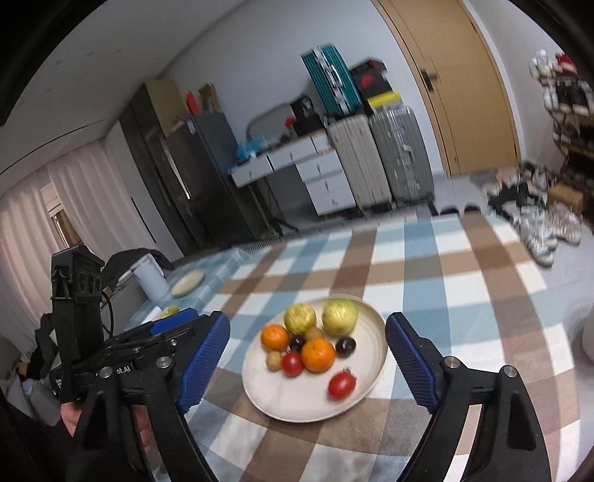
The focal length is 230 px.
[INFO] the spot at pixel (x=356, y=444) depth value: 0.164 m
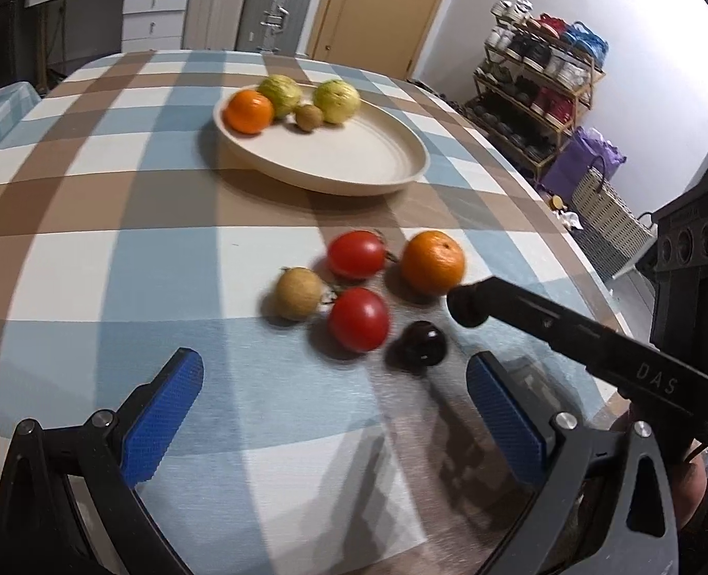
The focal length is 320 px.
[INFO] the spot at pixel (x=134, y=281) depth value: 0.142 m
